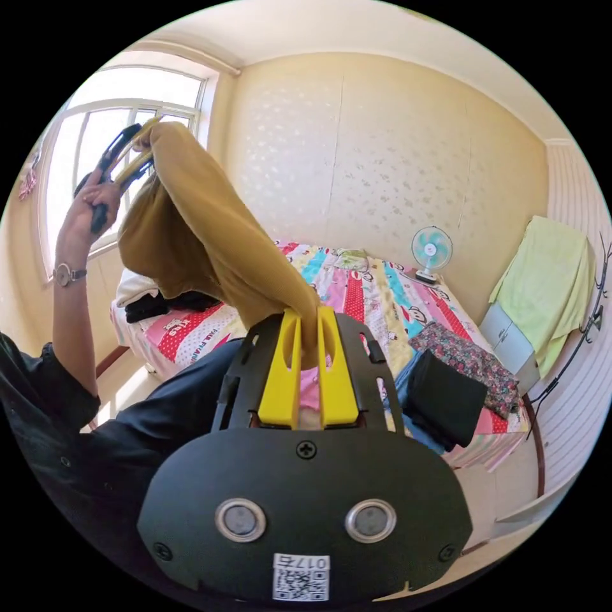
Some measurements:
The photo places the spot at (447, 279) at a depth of 1.5 metres.
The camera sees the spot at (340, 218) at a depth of 1.6 metres.
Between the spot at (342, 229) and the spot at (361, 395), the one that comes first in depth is the spot at (361, 395).
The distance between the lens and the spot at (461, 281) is 1.4 metres.
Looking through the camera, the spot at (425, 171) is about 1.1 metres away.
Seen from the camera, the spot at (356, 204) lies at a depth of 1.5 metres.
